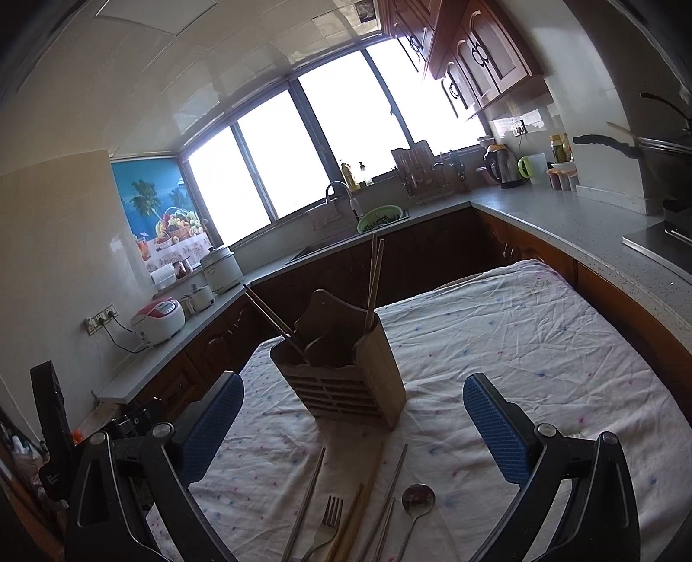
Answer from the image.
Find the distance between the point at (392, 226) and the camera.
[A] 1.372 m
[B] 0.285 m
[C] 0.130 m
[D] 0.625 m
A
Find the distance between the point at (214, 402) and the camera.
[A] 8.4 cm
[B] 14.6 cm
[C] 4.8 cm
A
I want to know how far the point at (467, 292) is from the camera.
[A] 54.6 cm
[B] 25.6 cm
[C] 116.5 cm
A
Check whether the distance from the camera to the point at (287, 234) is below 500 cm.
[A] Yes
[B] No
A
